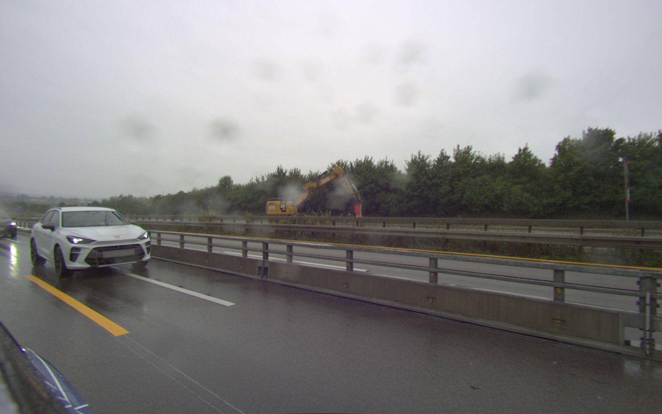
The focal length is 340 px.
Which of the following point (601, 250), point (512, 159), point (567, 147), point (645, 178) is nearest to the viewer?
point (601, 250)

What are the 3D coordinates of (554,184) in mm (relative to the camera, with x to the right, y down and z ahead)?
(20816, -1856, 31240)

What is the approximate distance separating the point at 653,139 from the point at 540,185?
8477 millimetres

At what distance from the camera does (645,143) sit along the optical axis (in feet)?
91.8

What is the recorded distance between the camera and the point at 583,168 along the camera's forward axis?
29675 millimetres

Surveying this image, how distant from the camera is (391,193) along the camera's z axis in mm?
43888

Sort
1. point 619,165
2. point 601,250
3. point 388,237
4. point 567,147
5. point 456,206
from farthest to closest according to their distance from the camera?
point 456,206 > point 567,147 > point 619,165 > point 388,237 > point 601,250

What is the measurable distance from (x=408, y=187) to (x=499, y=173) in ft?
31.8

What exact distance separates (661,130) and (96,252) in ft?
125

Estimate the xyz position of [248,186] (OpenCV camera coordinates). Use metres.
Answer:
(-13.34, -3.19, 59.63)

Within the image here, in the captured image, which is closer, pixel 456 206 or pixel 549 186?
pixel 549 186

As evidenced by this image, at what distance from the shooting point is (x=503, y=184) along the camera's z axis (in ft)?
109

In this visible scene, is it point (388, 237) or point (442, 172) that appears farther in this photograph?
point (442, 172)

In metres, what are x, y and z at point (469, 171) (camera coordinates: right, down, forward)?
(15.47, -3.63, 37.17)

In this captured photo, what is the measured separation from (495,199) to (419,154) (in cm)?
1016

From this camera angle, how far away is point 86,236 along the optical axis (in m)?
8.06

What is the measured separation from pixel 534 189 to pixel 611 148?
6391mm

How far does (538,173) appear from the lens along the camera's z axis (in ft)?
109

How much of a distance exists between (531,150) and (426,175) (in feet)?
35.0

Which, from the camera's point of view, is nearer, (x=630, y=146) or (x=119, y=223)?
(x=119, y=223)

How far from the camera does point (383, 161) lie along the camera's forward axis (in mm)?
45279

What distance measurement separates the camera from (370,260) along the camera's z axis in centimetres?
985

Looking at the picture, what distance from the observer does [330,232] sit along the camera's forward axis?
15671 millimetres
